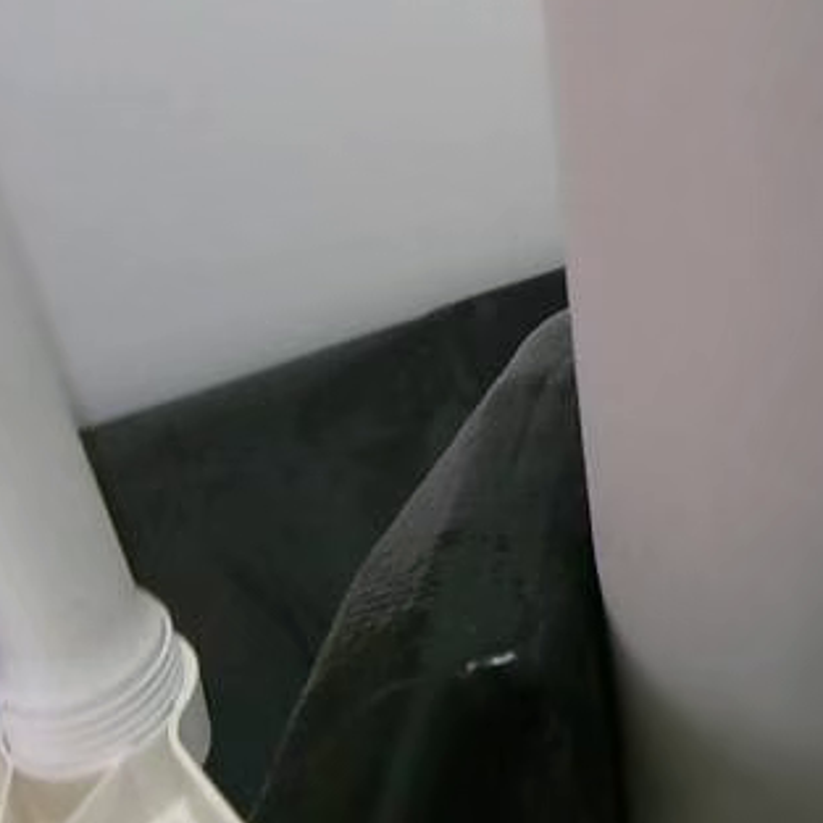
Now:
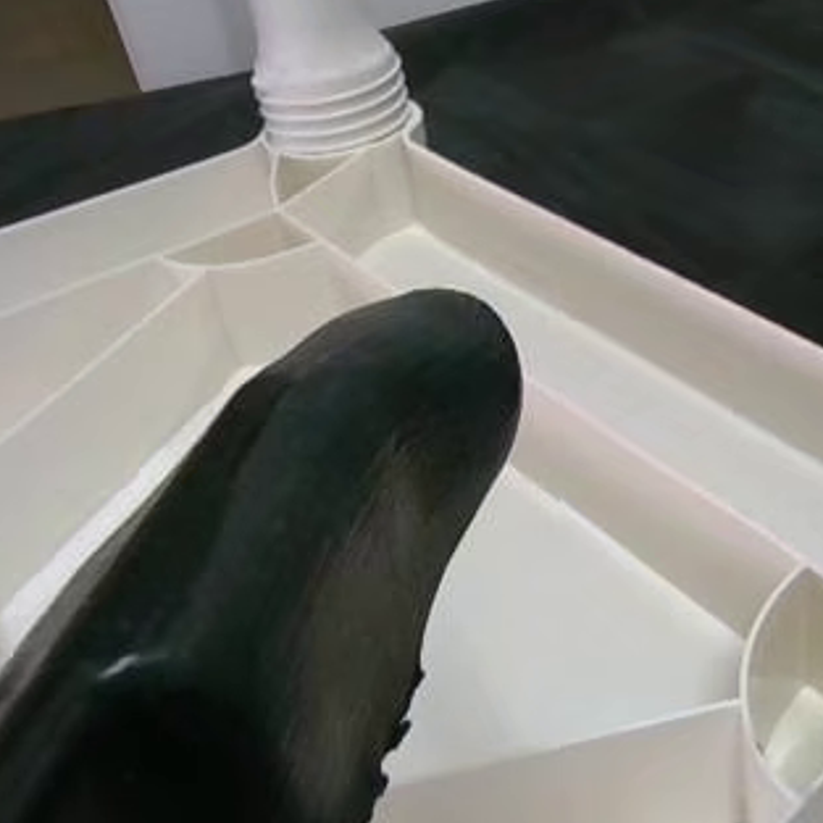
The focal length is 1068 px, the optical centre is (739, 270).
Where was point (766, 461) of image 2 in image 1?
out of view
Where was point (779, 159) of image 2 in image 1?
hidden
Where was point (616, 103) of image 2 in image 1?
hidden
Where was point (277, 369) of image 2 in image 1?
on the gripper
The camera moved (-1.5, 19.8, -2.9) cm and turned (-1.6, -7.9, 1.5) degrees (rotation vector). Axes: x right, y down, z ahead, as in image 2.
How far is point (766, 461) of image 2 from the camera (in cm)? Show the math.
In image 1: out of view, so can't triangulate
Depth ≈ 28.3 cm
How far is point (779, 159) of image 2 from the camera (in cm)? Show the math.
In image 1: hidden, so can't triangulate
Depth ≈ 46.8 cm
